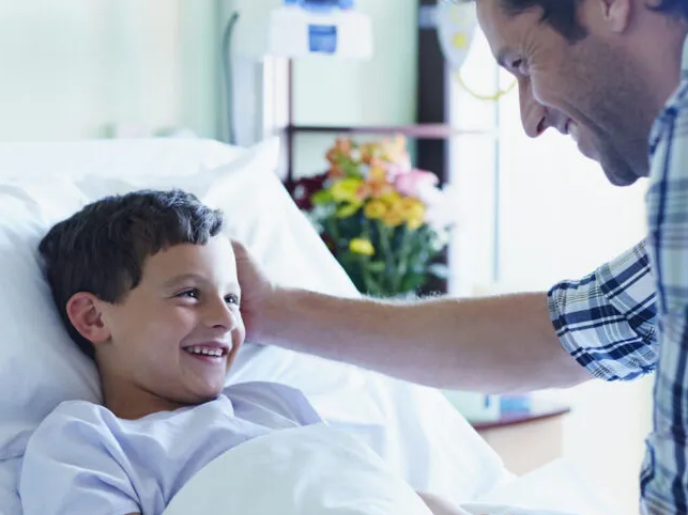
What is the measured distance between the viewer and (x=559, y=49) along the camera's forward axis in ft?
3.69

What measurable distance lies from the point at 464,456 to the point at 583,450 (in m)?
1.66

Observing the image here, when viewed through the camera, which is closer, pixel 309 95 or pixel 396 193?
pixel 396 193

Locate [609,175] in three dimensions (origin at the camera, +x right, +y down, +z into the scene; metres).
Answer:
(0.29, -0.09, 1.22)

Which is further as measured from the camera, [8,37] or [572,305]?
[8,37]

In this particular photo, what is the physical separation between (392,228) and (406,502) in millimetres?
1248

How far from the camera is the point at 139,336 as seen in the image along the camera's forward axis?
4.59 feet

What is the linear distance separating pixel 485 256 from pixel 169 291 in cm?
191

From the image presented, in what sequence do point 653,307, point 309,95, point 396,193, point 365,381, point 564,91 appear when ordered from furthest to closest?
point 309,95 → point 396,193 → point 365,381 → point 653,307 → point 564,91

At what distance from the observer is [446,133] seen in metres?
2.73

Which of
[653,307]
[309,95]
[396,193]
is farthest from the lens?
[309,95]

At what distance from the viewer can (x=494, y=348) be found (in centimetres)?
156

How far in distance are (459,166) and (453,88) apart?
8.5 inches

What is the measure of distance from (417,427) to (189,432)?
1.47 ft

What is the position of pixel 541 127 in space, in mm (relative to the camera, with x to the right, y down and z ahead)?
(225, -148, 1270)

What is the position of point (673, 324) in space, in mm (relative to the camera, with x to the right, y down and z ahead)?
(269, 55, 917)

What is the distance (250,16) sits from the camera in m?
2.30

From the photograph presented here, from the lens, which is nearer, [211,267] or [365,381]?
[211,267]

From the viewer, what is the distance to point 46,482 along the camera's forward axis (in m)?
1.19

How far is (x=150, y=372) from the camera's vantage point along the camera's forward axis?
4.63 feet

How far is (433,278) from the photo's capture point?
9.52ft

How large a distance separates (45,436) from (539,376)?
0.68 m

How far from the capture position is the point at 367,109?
117 inches
